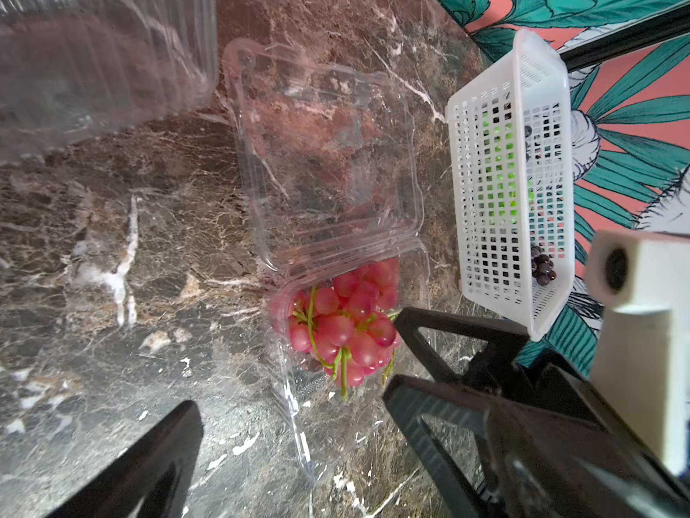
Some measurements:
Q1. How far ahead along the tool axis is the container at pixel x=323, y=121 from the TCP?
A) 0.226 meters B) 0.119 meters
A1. A

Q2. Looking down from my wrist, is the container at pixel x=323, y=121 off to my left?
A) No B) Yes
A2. B

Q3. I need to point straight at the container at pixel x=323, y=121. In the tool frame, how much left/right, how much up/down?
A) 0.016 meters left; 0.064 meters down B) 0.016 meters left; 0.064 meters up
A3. B

